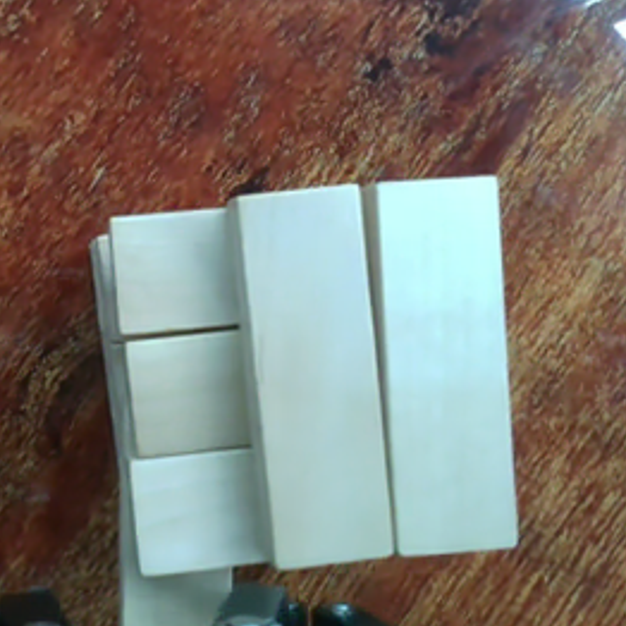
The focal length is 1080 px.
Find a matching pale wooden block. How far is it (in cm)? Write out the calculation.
Pixel: (433, 218)
Edges: (430, 182), (453, 550)
Apparent size = √((453 − 430)² + (550 − 182)²) = 369 px
True size ≈ 7.4 cm
Depth = focal length × true size ÷ apparent size = 1080 × 7.4 ÷ 369 = 21.7 cm
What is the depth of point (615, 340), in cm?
33.1
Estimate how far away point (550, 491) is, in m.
0.329
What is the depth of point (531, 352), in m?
0.329
